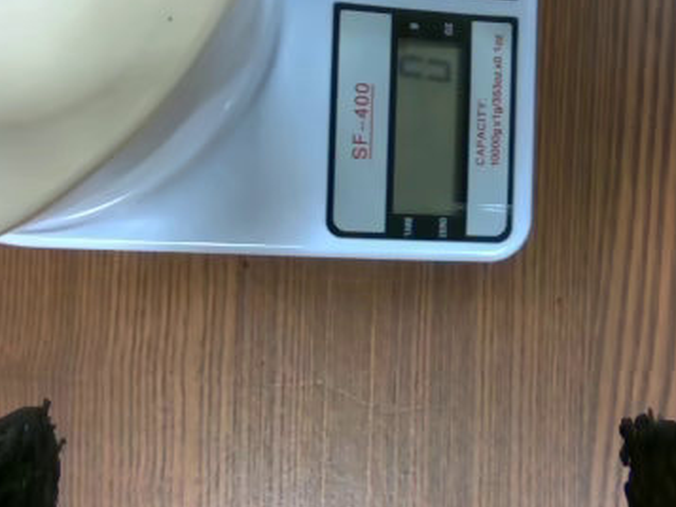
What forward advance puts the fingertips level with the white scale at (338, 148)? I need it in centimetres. 9.9 centimetres forward.
